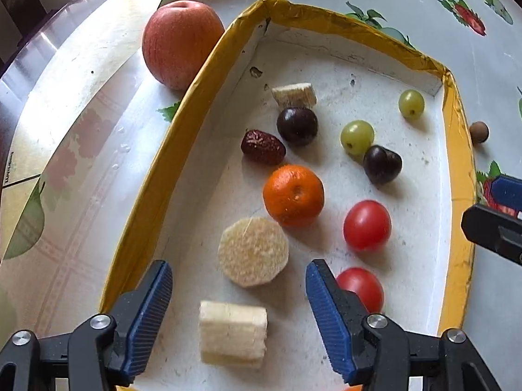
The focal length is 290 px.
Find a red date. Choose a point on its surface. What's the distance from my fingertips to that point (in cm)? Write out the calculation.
Where the fingertips would meet: at (237, 266), depth ≈ 13.1 cm
Red date: at (262, 148), depth ≈ 18.0 cm
Forward = object depth − fingertip depth = 18.0 − 13.1 = 4.9 cm
Right of the fingertips ≈ 1.6 cm
Down from the fingertips ≈ -6.3 cm
Distance = √(forward² + right² + down²) = √(4.9² + 1.6² + (-6.3)²) = 8.1 cm
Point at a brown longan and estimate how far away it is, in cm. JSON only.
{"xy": [478, 130], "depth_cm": 19.0}
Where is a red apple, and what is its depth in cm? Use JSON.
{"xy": [181, 43], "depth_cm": 17.8}
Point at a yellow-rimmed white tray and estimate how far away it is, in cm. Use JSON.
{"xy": [178, 129], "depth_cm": 15.4}
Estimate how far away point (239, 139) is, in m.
0.200
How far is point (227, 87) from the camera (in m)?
0.202
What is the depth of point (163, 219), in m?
0.162
